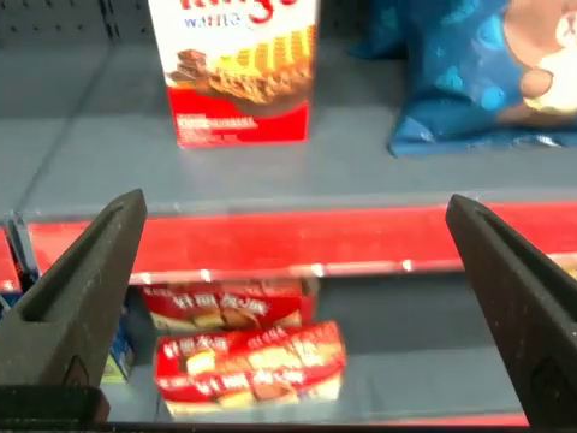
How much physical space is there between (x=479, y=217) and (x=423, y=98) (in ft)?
0.67

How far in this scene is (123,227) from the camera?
0.334 feet

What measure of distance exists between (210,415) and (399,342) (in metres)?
0.30

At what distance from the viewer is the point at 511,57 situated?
0.26 metres

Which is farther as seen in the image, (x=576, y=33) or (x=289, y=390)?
(x=289, y=390)

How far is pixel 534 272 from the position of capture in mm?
93

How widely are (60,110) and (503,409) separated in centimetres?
64.2

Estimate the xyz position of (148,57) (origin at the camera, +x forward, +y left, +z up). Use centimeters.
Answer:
(40.5, 14.8, 16.8)

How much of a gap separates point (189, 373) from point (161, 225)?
0.30 metres

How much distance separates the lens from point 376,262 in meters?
0.26

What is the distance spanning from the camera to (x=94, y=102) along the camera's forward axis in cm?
33.7

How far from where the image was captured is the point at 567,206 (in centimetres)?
26.2

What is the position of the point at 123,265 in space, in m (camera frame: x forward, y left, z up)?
(0.101, 0.044, -0.013)

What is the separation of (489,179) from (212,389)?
39.8 centimetres

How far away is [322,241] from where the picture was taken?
0.816 feet

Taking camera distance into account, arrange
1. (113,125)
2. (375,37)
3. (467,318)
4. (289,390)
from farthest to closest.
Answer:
(467,318), (289,390), (375,37), (113,125)

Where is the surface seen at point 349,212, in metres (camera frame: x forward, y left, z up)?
(0.247, -0.038, 0.003)

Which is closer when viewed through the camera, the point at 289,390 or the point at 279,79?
the point at 279,79

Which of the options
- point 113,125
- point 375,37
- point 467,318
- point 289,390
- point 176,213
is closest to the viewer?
point 176,213

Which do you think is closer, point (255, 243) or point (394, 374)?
point (255, 243)

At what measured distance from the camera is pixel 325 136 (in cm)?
30.6

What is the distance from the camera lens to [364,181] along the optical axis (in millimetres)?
267

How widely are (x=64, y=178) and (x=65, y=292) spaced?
0.22 meters
